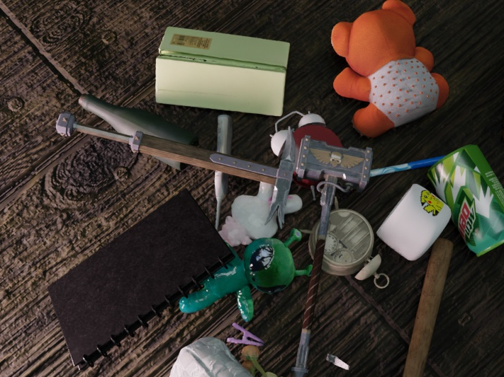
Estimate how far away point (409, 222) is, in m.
0.878
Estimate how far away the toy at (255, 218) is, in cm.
91.6
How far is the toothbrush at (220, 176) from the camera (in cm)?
92.9
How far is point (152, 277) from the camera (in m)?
0.829
